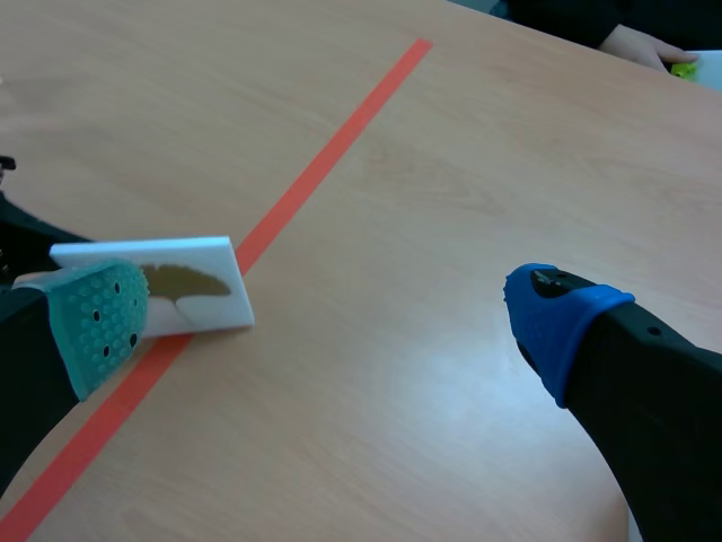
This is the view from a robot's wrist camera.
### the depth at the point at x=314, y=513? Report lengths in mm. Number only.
267

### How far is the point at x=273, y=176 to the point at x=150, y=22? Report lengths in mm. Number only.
282

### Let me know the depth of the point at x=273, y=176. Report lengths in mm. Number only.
397

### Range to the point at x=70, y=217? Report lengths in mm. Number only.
364

